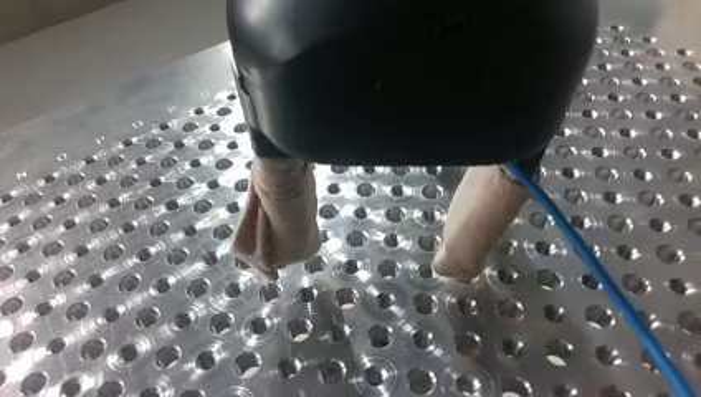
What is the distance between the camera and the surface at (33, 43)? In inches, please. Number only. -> 81.3
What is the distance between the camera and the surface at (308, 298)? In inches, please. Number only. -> 7.2
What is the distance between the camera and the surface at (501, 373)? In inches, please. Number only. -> 6.1
